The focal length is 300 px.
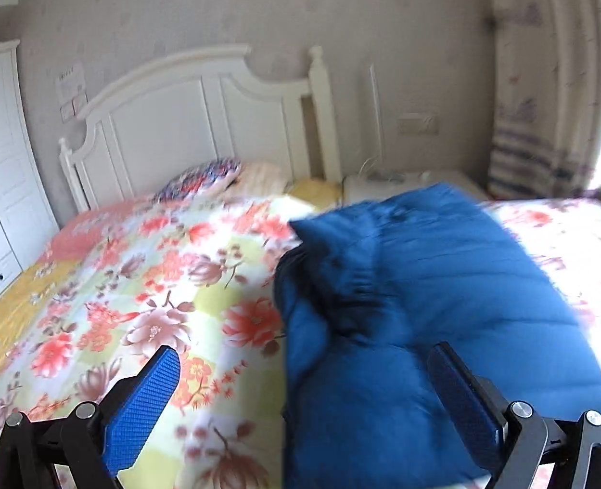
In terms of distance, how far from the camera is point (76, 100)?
1181 mm

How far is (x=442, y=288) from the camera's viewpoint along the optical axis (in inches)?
7.00

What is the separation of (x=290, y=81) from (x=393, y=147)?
0.489m

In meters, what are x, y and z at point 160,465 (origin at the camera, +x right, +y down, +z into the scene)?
(-0.119, 0.182, 0.178)

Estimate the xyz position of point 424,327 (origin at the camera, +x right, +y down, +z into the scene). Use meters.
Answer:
(0.073, 0.048, 0.160)

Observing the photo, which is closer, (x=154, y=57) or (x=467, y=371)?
(x=467, y=371)

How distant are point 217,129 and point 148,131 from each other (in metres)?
0.363

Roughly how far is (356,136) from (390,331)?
3.644ft

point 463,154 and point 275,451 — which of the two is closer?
point 275,451

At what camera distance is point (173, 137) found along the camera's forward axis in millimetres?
1201

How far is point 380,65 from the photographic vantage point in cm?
98.6

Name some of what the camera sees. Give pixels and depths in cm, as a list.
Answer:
- white headboard [187,109]: 113.2 cm
- jacket [423,332]: 15.8 cm

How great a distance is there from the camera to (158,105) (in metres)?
1.129

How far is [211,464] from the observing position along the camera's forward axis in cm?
18.9

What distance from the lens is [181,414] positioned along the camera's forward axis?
0.735 feet

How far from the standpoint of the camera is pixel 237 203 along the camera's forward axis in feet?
1.825

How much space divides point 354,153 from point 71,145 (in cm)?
161.1

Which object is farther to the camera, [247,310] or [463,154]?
[463,154]
